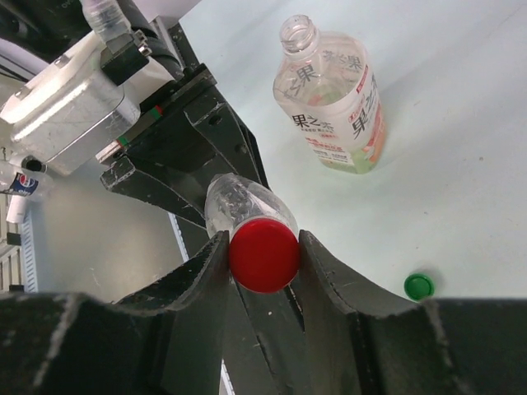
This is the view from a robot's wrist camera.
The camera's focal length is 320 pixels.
Input: If the two objects were actually the same size, which would look bigger in the image, the red cap @ (264, 250) or the green cap @ (417, 284)?
Output: the red cap
Input: Suppose a robot must pull the green cap @ (417, 284), not push it, so it ends up further off-centre in the image. Which side of the green cap @ (417, 284) should the gripper hold, left or right?
Output: right
Input: If the wrist camera were rolled a half turn about its viewing axis before the shot, which side of the red cap @ (264, 250) would the green cap @ (417, 284) appear on, right or left?
Output: left
Input: Would it be incorrect to say the green cap @ (417, 284) sits farther from the lens than the red cap @ (264, 250)?
Output: no
